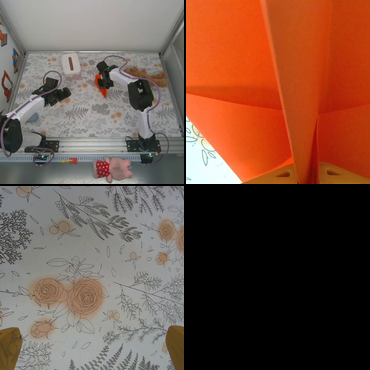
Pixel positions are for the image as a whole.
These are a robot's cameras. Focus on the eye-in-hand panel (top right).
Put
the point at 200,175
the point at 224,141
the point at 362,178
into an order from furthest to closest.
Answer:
the point at 200,175 → the point at 224,141 → the point at 362,178

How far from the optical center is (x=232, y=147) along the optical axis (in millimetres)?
91

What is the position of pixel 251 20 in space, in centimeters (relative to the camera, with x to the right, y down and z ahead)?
(-1.0, -2.7, 8.0)

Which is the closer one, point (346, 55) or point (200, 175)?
point (346, 55)

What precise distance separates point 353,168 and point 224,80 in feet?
0.210

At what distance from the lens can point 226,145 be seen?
0.091 metres

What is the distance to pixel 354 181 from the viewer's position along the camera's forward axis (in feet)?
0.227

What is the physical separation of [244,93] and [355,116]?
44 millimetres

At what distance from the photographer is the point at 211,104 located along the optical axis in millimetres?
85

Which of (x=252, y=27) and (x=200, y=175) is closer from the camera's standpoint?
(x=252, y=27)

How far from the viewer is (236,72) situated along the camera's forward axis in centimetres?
8.3

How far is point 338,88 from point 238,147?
4.9 cm

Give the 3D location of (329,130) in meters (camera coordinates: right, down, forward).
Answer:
(0.020, 0.015, 0.079)

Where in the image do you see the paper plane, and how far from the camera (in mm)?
(348, 51), 76 mm

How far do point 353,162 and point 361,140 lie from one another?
11 mm

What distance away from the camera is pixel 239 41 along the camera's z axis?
8.2 cm

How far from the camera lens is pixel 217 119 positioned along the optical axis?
0.285ft
